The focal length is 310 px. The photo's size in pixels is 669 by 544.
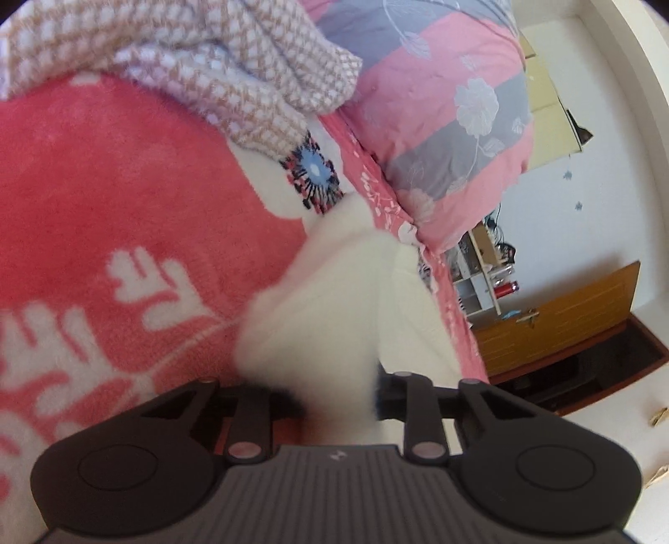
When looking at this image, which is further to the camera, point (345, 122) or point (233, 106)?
point (345, 122)

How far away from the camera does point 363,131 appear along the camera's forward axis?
1.743 ft

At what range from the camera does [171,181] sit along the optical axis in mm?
130

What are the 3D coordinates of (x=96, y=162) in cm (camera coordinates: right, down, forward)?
(-9.6, -5.1, 9.1)

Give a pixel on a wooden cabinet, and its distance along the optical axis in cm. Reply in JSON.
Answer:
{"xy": [556, 318], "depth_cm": 198.8}

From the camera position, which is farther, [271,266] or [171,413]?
[271,266]

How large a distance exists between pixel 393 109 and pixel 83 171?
0.51 meters

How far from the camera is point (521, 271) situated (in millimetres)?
2234

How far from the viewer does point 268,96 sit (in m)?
0.19

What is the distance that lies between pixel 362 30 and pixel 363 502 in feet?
1.80

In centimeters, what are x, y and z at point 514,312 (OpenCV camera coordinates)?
(131.1, 18.2, 205.4)

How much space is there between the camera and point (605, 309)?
6.242ft

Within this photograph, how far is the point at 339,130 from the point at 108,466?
1.640 feet

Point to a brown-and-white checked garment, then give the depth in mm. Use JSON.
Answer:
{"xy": [209, 63], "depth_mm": 141}

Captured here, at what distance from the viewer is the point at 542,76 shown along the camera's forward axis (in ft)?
4.32

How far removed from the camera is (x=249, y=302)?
15.5 centimetres

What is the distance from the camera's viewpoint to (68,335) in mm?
68

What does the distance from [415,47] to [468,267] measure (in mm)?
1819

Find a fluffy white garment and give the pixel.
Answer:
[335,301]
